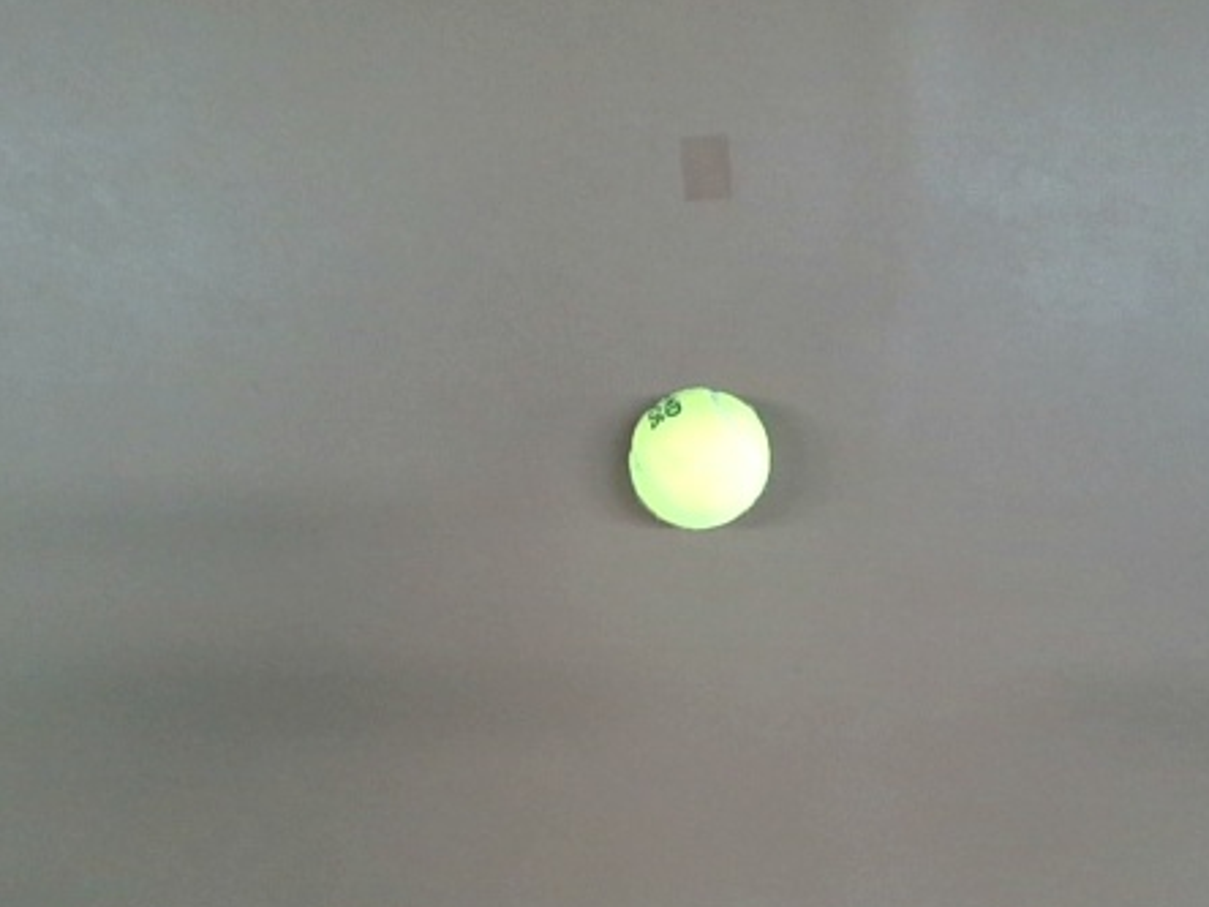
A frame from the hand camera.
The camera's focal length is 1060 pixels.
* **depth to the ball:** 492 mm
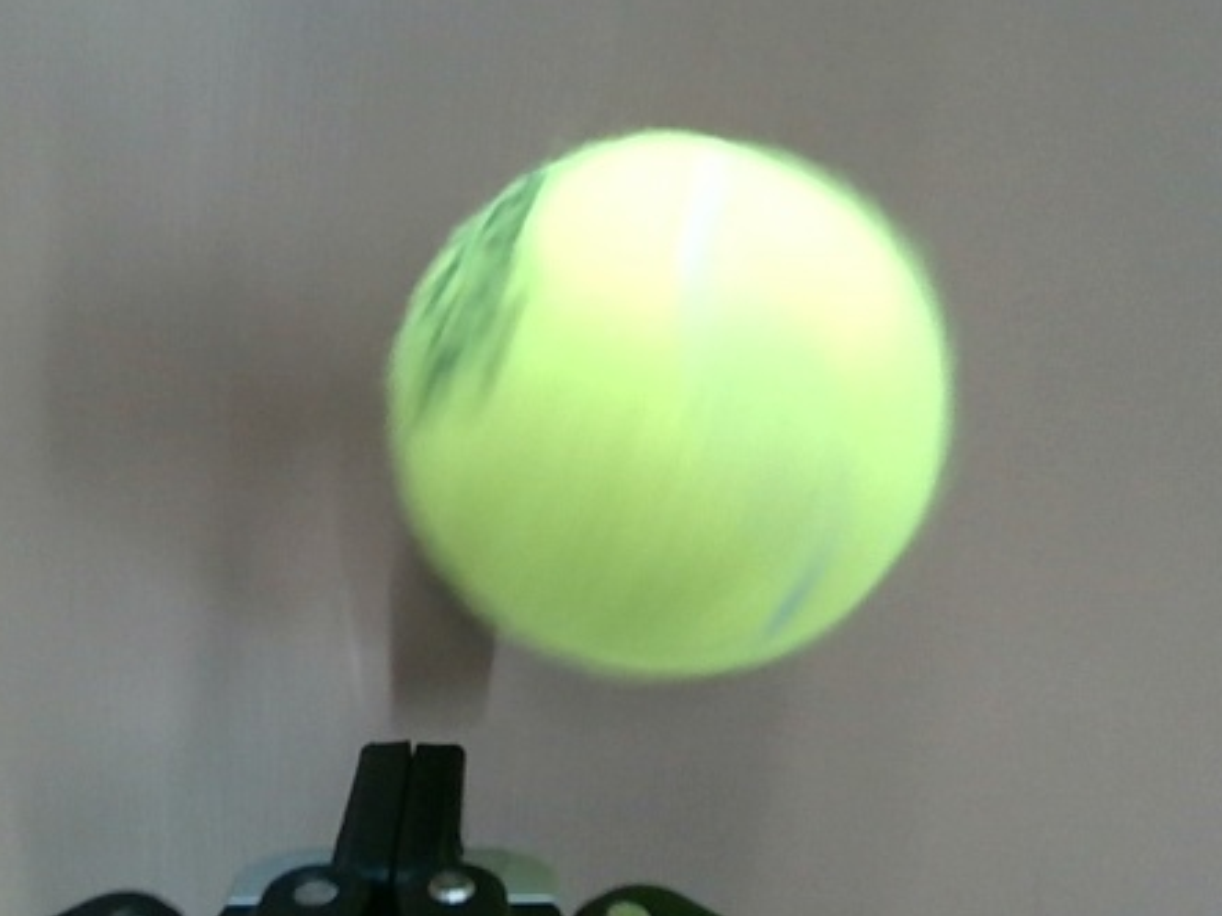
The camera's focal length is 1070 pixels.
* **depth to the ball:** 134 mm
